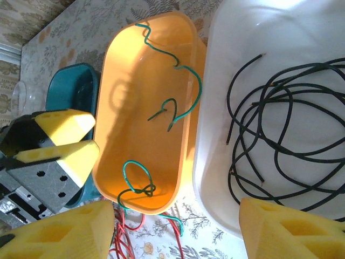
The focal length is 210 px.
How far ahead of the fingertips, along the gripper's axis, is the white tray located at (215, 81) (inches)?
6.2
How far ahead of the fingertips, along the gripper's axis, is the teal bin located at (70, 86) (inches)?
14.4
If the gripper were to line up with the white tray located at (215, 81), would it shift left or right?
right
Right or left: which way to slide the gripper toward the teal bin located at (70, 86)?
left
